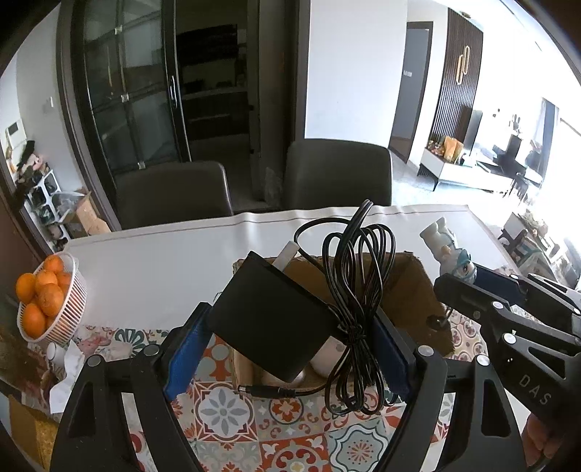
The figurine at <447, 251> further away than the white cloth at <163, 265>?
A: No B: Yes
A
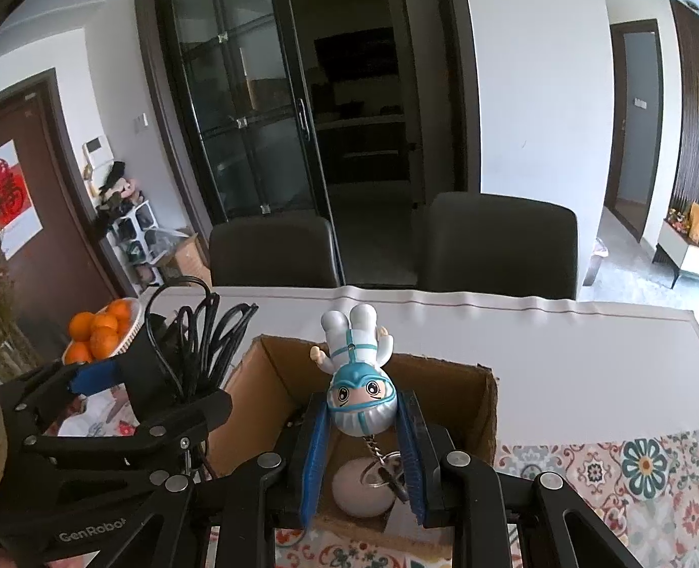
The small figurine keychain at <360, 377> further away than pixel <385, 279>?
A: Yes B: No
B
